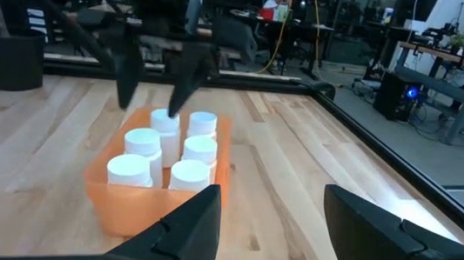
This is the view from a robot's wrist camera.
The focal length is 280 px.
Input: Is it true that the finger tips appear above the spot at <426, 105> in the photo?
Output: No
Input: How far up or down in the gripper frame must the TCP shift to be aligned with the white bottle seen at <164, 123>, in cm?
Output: 2.9 down
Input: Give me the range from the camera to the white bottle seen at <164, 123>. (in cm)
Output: 33.4
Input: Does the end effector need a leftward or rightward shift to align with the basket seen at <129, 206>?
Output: left
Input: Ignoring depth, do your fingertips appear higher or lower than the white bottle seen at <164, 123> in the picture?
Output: Lower
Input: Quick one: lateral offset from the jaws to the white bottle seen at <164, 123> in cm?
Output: 11.5 left
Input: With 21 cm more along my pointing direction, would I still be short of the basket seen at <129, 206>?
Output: No
